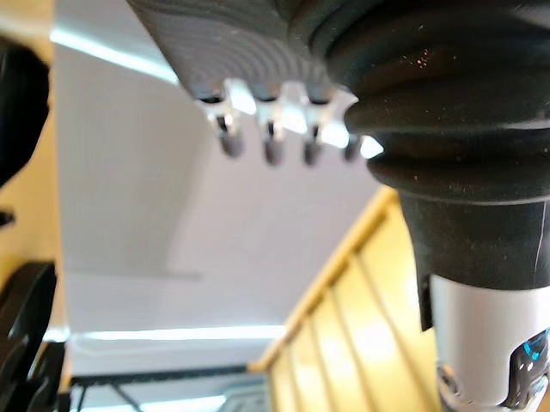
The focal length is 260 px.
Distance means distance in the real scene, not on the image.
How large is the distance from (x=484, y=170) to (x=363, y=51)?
0.126ft

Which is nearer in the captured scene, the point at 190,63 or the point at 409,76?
the point at 409,76

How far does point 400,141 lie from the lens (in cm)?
7.4

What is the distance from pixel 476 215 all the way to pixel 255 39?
0.08 metres

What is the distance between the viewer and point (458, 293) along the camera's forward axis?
0.310 ft

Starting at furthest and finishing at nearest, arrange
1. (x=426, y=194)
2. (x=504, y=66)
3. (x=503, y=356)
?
(x=503, y=356) > (x=426, y=194) > (x=504, y=66)

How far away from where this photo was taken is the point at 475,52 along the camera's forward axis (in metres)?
0.05

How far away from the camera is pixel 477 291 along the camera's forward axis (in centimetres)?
8.6

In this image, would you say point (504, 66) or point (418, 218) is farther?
point (418, 218)

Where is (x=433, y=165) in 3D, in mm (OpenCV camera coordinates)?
(39, -13, 67)

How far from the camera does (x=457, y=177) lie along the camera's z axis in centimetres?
6.1

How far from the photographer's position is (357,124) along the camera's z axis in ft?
0.23

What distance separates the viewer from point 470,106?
0.163 feet

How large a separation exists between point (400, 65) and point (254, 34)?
0.134 feet

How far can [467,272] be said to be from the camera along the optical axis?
84 millimetres

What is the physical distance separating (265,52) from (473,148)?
65 mm

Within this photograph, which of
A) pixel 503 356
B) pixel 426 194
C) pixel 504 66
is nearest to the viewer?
pixel 504 66

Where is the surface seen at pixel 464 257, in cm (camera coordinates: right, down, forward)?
(5.5, 1.3, 7.9)

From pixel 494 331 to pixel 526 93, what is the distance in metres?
0.08

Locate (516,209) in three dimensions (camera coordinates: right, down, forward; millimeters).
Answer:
(62, -2, 69)

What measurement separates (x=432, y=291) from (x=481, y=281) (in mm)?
23

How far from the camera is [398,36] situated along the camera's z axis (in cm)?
5.3
